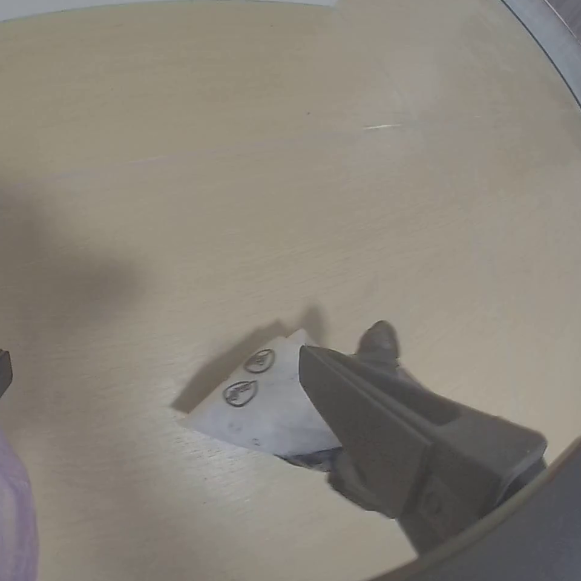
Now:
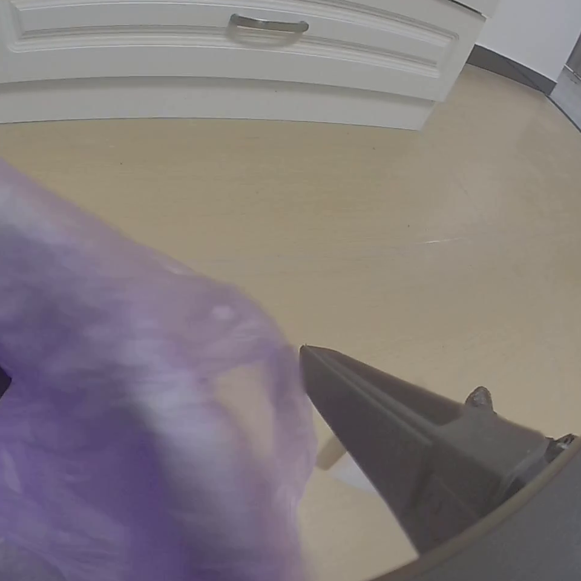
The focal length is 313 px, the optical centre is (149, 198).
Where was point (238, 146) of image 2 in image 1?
[98, 37]
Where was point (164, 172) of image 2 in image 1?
[6, 82]
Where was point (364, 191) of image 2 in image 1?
[255, 75]
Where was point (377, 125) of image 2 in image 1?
[281, 0]
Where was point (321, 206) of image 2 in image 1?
[195, 97]
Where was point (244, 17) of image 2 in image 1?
out of view
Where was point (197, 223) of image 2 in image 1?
[38, 136]
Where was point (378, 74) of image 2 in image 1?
out of view
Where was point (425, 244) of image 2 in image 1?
[330, 134]
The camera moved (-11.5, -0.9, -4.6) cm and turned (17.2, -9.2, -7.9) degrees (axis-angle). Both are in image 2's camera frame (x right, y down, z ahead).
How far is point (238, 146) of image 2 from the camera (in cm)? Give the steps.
In image 1: (98, 37)
Lens distortion: too large to triangulate
Depth ≈ 46.3 cm
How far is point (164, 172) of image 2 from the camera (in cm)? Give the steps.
In image 1: (6, 82)
Lens distortion: too large to triangulate
Depth ≈ 42.4 cm
